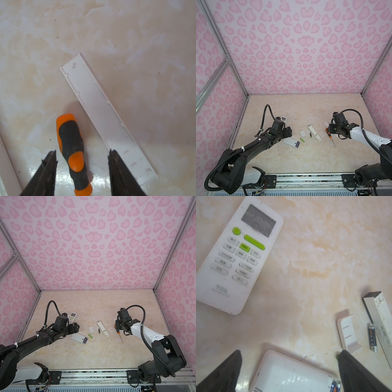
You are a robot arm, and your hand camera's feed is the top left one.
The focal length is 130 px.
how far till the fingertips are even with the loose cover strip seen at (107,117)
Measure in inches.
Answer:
2.1 in
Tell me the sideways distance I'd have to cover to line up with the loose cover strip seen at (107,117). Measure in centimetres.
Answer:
3.1 cm to the right
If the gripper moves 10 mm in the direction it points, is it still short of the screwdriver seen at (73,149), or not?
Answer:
yep
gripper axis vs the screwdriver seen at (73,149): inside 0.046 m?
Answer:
yep
